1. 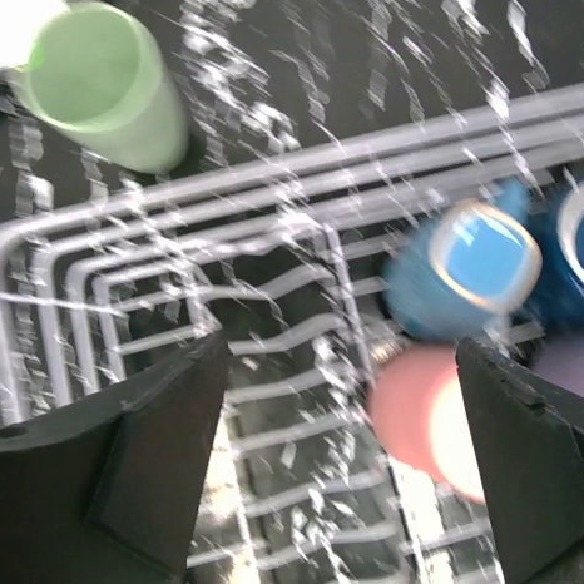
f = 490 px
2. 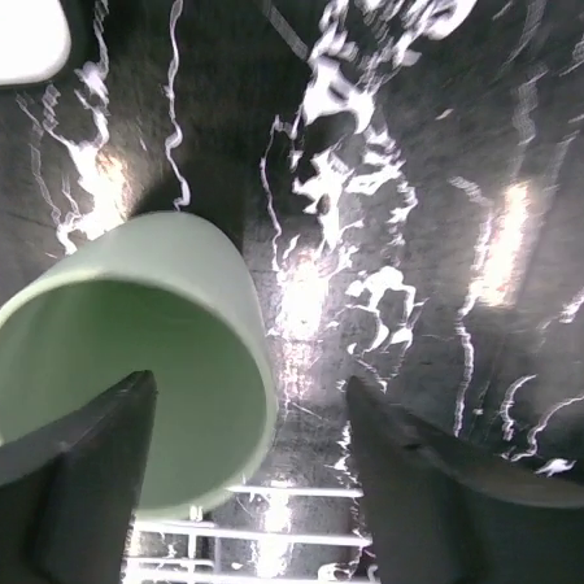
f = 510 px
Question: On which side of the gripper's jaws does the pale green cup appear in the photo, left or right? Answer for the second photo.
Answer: left

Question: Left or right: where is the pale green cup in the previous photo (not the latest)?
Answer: left

